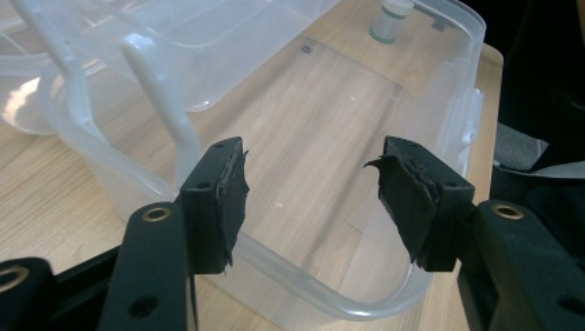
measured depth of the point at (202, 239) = 8.0 centimeters
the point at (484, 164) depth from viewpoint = 32.1 centimeters
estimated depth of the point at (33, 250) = 18.1 centimeters
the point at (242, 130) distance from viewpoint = 27.2 centimeters
